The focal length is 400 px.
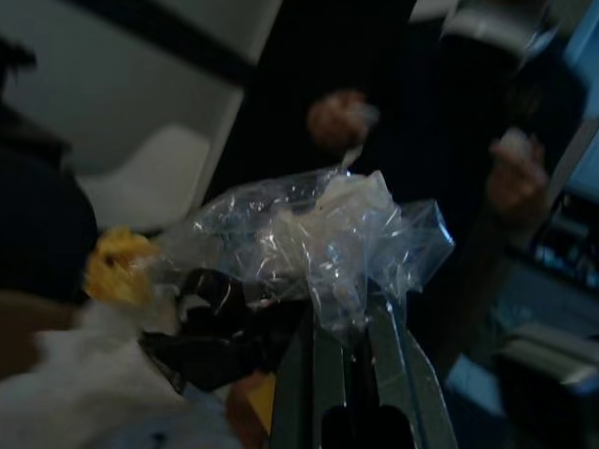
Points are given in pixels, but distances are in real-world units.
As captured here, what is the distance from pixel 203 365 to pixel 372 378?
0.062 m

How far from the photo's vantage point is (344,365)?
7.7 centimetres

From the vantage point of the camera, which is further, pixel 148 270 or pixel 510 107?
pixel 510 107

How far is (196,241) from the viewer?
0.431 ft

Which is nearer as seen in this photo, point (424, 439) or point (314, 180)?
point (424, 439)

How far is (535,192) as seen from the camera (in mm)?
630

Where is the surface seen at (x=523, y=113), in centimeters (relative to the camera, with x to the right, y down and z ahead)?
(40.3, -19.9, 70.4)

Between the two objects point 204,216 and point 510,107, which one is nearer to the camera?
point 204,216

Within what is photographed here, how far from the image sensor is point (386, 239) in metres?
0.104

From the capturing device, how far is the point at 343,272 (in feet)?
0.301

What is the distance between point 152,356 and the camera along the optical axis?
0.420 feet

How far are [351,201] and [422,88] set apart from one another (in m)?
0.740

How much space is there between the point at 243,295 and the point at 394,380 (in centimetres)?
5.1

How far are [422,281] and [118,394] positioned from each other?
0.112 m

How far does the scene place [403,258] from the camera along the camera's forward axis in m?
0.103

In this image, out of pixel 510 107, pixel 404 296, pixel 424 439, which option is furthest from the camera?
pixel 510 107

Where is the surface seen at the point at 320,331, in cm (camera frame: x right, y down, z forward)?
(0.4, 2.3, 8.4)

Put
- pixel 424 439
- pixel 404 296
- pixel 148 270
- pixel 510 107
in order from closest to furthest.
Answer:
1. pixel 424 439
2. pixel 404 296
3. pixel 148 270
4. pixel 510 107

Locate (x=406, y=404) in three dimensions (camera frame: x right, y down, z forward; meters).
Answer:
(0.018, 0.031, 0.068)

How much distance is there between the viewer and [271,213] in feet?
0.403

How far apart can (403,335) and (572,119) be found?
0.815 m

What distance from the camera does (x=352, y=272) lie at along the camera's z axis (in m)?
0.092

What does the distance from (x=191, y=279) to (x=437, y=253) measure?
7.4cm
